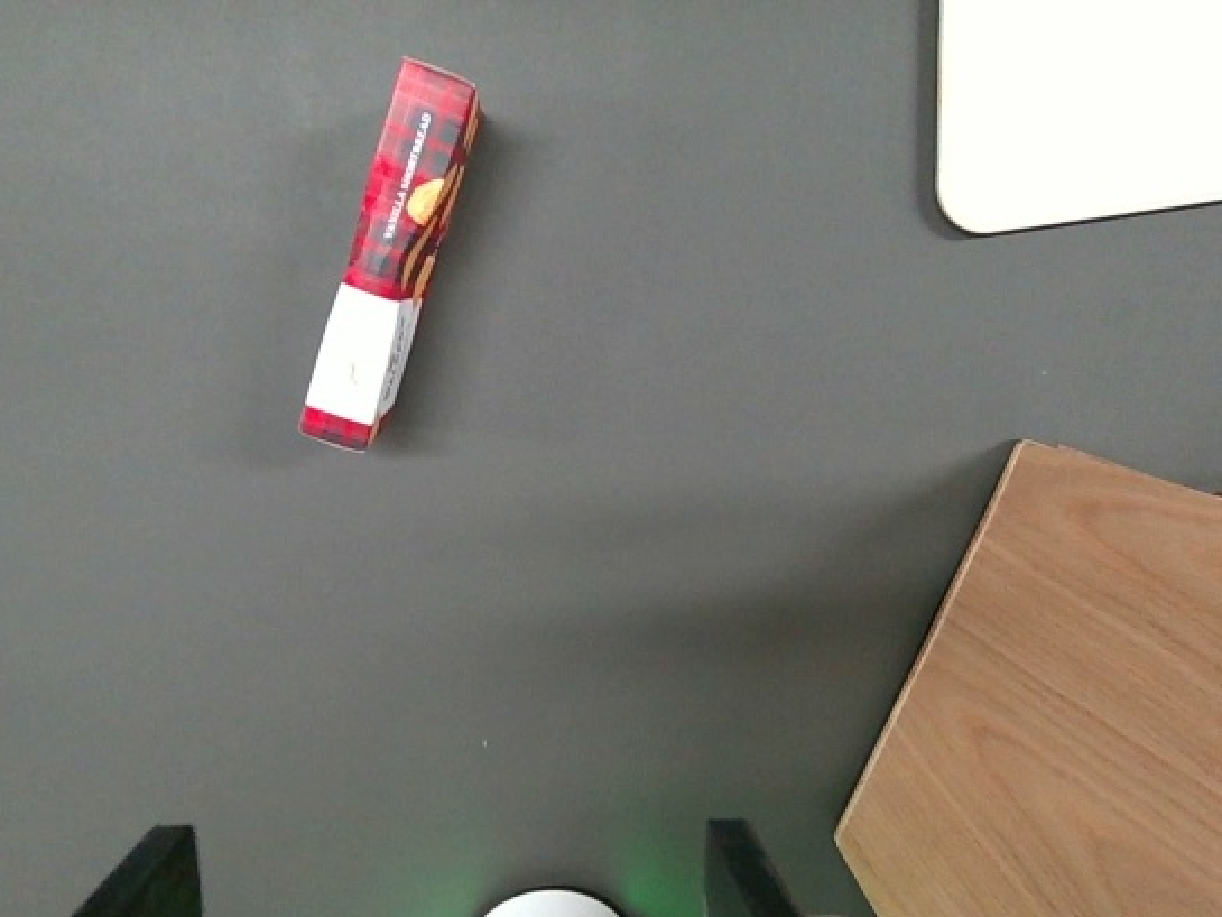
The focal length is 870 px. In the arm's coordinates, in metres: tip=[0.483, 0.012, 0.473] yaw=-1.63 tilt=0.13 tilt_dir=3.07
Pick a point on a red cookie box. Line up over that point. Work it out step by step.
Red cookie box: pixel (393, 254)
Spot straight below the gripper: (489, 427)
Error right in the image ≈ -0.049 m
Error up in the image ≈ 0.112 m
Image right, in the arm's axes = (cos(yaw), sin(yaw)) = (cos(-1.63), sin(-1.63)) = (-0.059, -0.998)
Image up, in the arm's axes = (-sin(yaw), cos(yaw)) = (0.998, -0.059)
Move = error right · image right + error up · image up = -0.049 · (-0.059, -0.998) + 0.112 · (0.998, -0.059) = (0.115, 0.042) m
Goal = tip + move = (0.483, 0.012) + (0.115, 0.042) = (0.598, 0.054) m
Distance to move = √(0.115² + 0.042²) = 0.122 m
Lined up already (within 0.02 m)? 0.122 ≥ 0.02, so no
